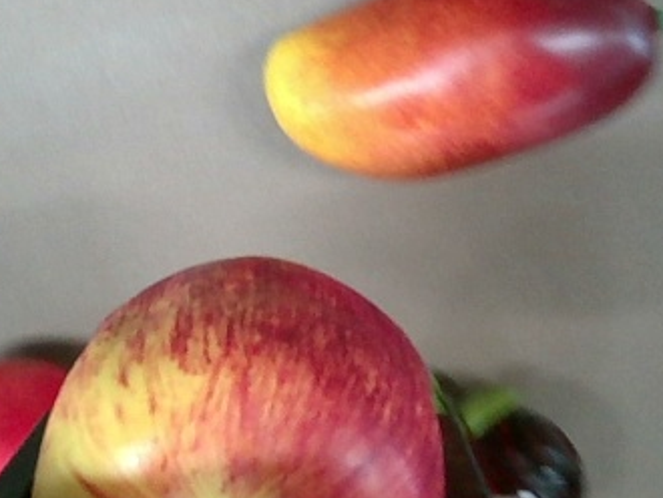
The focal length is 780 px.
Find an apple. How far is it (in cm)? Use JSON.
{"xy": [240, 494], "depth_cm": 10.7}
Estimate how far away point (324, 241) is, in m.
0.300
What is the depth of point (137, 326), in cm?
12.0
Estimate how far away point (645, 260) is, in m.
0.285
